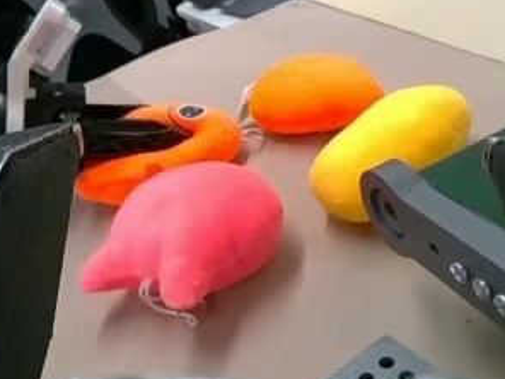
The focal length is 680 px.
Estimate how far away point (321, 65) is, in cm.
45.5
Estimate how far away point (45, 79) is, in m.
0.432
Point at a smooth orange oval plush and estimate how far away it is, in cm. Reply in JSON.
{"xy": [309, 93], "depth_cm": 44.3}
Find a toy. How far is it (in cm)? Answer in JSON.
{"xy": [197, 229], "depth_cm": 31.2}
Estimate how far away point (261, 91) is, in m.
0.466
